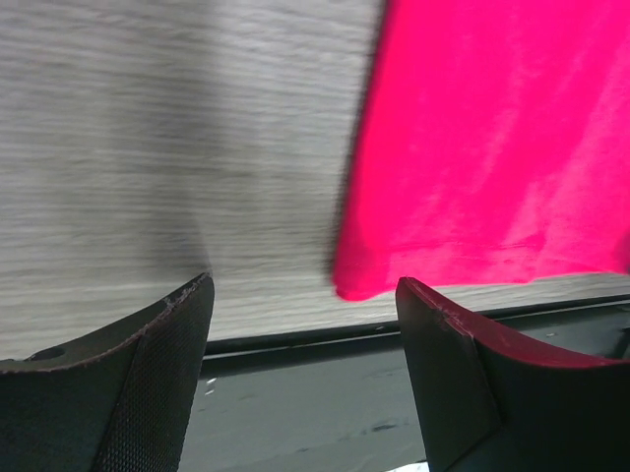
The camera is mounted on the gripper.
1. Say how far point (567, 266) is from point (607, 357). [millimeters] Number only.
146
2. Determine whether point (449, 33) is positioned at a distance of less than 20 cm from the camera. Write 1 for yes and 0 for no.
1
